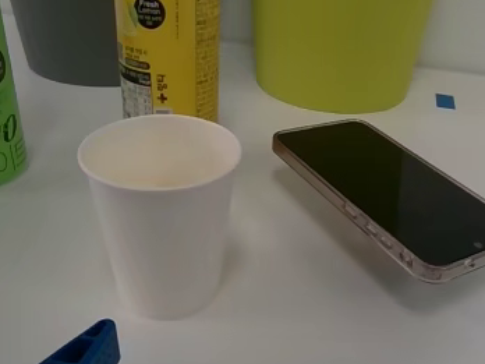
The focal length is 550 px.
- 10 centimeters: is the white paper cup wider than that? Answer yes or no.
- no
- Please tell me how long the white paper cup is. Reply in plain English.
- My estimate is 9.7 centimeters.
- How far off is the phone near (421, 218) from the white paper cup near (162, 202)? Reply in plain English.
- roughly 14.4 centimeters
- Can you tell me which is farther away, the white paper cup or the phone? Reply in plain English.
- The phone, it's more distant.
